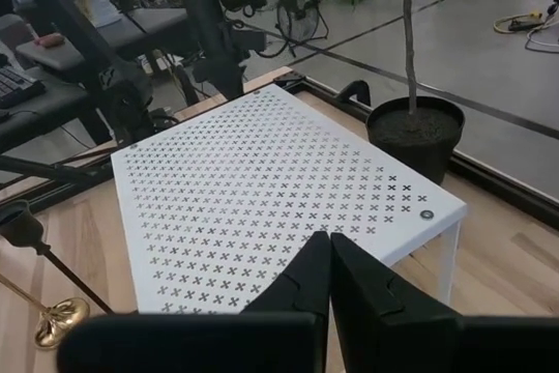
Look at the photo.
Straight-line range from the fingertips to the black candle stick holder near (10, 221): 267 mm.
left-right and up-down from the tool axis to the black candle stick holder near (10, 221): 227 mm left, 55 mm down.
